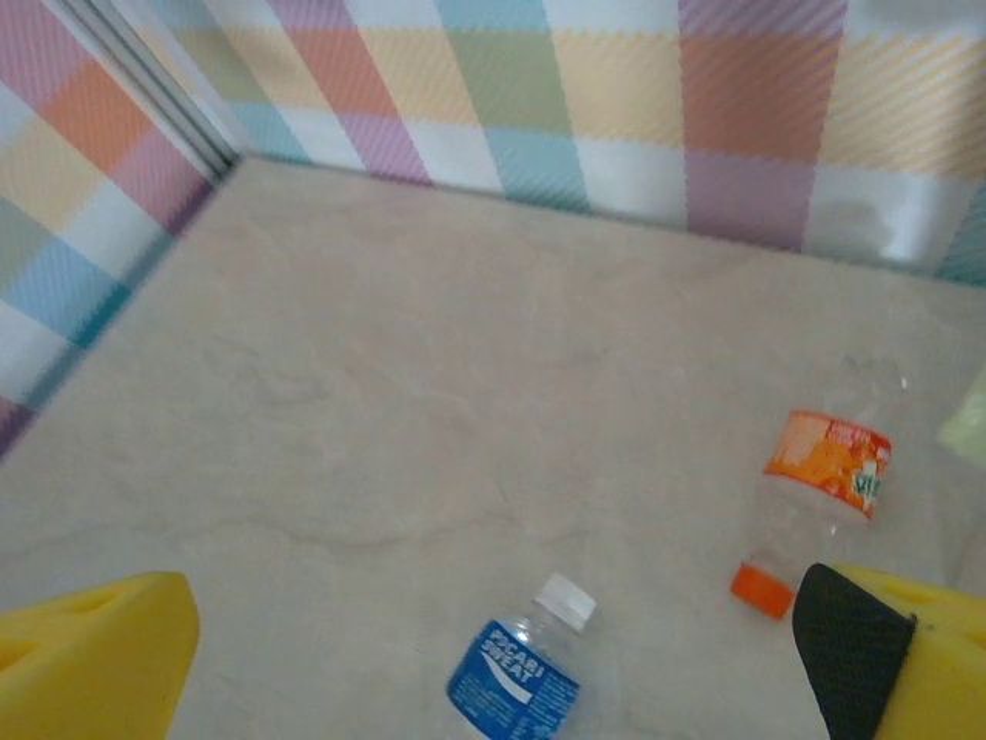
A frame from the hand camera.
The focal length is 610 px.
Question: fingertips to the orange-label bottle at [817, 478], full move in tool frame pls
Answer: Right 174 millimetres, down 120 millimetres and forward 195 millimetres.

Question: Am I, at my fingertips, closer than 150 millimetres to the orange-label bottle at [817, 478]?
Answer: Nope.

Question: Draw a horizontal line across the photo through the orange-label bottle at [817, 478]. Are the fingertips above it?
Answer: Nope.

